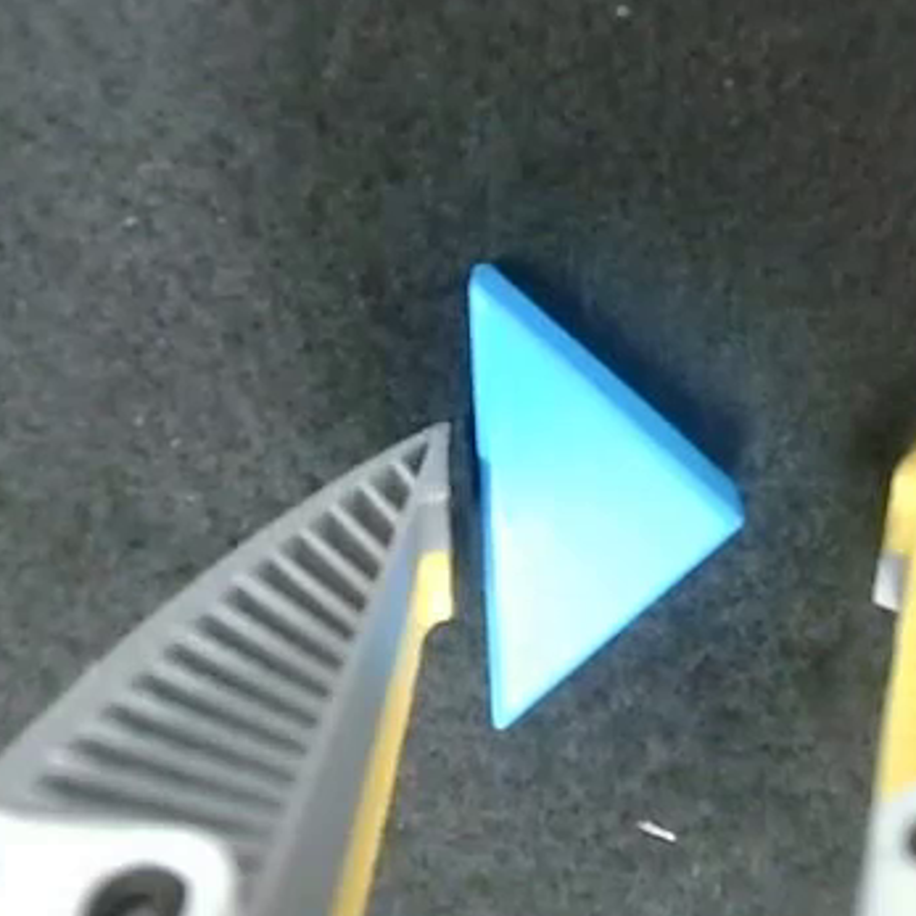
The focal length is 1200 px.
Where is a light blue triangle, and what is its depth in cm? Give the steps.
Pixel: (568, 494)
Endpoints: (479, 497), (732, 482)
Apparent span = sqrt((732 - 479)^2 + (497 - 482)^2) = 253 px
Real span ≈ 2.4 cm
Distance from the camera = focal length * real span / apparent span = 1200 * 2.4 / 253 = 11.4 cm
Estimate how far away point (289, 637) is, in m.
0.09
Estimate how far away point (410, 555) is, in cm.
10.6
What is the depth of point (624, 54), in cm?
10.4
